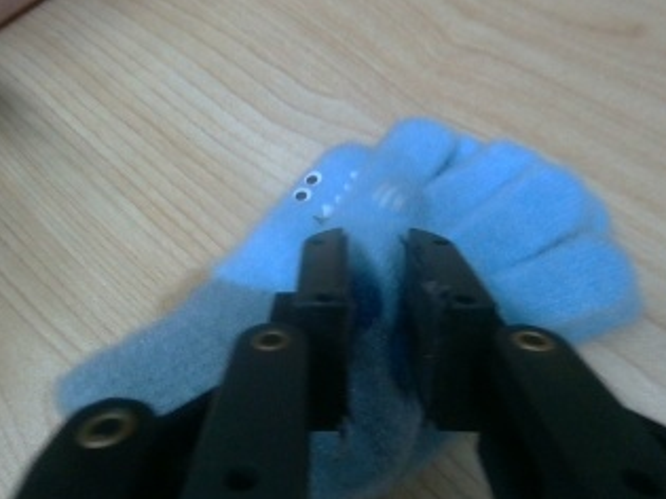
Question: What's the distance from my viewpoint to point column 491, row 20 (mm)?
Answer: It's 176 mm away.

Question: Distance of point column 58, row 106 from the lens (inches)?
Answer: The camera is 6.9 in from point column 58, row 106.

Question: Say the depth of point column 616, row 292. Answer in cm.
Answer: Its depth is about 9.4 cm.

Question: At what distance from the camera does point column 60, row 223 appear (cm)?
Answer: Maybe 15.3 cm.

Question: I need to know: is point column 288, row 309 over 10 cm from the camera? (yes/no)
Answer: no

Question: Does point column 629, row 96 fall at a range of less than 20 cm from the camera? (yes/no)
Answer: yes

